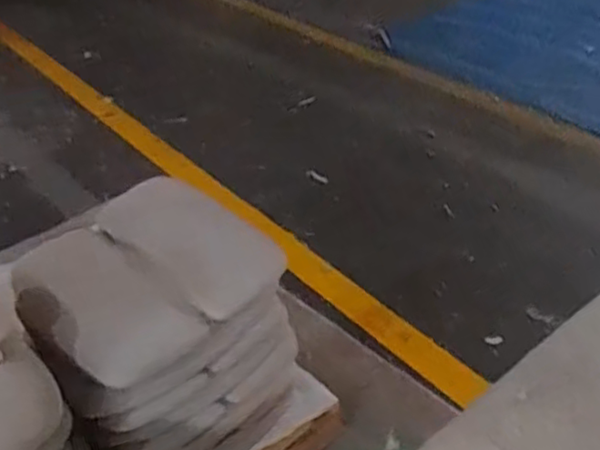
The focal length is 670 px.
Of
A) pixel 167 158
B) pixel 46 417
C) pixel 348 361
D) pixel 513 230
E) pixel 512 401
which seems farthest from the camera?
pixel 167 158

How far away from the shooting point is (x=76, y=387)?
3.903 ft

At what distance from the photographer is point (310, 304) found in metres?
1.945

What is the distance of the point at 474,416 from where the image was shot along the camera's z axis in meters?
0.715

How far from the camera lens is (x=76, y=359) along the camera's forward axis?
3.860ft

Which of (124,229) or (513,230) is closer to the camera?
(124,229)

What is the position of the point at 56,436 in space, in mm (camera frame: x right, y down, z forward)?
(-361, 314, 1005)

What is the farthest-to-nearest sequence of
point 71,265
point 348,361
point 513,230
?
point 513,230 → point 348,361 → point 71,265

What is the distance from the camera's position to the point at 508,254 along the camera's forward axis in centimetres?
242.3

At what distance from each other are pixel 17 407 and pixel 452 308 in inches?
67.81

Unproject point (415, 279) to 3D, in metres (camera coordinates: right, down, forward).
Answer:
(0.424, 0.199, 2.458)

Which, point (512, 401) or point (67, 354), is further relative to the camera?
point (67, 354)

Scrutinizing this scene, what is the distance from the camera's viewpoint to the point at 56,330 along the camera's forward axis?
119.7 centimetres

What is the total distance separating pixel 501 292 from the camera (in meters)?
2.464

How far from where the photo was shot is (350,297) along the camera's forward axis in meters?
1.950

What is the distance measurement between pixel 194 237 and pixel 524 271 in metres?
1.502

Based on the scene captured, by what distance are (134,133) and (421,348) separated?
1631mm

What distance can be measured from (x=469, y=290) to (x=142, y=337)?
151.3 cm

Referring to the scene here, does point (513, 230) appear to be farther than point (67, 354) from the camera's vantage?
Yes

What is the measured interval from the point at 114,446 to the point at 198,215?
0.474m

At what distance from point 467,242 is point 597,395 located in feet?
5.720

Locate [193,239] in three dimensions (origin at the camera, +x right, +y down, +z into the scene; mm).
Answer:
(-216, 29, 1368)

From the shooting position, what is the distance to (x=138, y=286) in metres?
1.316
